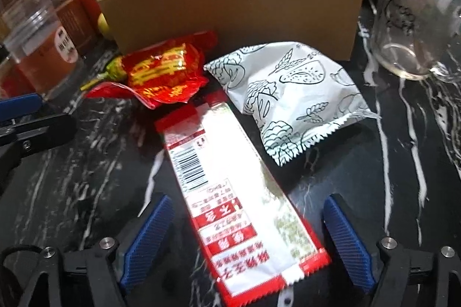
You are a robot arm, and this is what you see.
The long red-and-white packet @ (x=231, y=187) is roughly 5.2 cm across.
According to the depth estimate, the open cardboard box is 15.5 cm from the camera.
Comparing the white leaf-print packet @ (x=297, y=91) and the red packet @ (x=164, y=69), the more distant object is the red packet.
